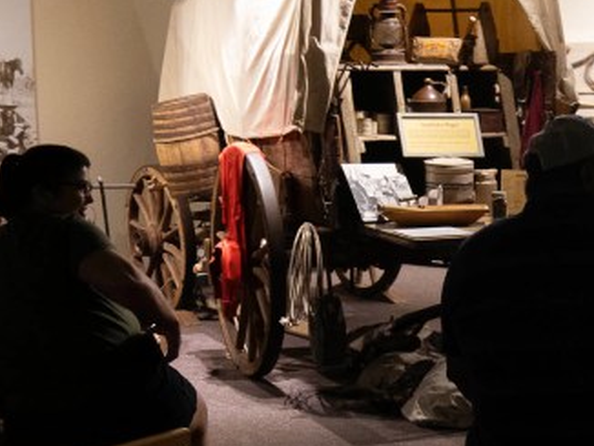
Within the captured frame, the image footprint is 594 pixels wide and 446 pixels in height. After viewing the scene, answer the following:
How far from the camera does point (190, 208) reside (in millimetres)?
8775

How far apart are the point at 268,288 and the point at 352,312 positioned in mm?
2538

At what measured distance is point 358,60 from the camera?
7.97 meters

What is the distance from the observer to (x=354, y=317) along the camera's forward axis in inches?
350

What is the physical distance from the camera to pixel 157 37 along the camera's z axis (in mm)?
10383

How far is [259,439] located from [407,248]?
3.59ft

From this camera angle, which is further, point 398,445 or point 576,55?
point 576,55

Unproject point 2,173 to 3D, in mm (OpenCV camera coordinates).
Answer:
(-726, -119, 3692)

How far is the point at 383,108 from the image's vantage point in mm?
7532

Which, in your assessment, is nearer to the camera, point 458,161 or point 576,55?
point 458,161

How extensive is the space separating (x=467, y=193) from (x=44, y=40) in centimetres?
415

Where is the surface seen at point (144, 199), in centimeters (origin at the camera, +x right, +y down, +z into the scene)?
(-95, -14, 928)

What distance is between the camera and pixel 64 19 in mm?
9853

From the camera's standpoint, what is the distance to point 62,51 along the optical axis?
388 inches

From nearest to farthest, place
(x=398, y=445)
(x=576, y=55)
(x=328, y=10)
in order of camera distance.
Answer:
(x=398, y=445)
(x=328, y=10)
(x=576, y=55)

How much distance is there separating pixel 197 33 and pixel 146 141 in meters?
2.00

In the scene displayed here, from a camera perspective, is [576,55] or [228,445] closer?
[228,445]

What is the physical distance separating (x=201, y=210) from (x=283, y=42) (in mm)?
2153

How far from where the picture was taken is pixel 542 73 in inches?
295

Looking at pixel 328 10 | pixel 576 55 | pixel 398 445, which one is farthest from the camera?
pixel 576 55

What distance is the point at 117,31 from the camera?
10153 mm

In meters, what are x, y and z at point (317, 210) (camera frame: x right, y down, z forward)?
(0.10, -0.06, 6.69)

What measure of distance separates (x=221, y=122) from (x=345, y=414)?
2.23 metres
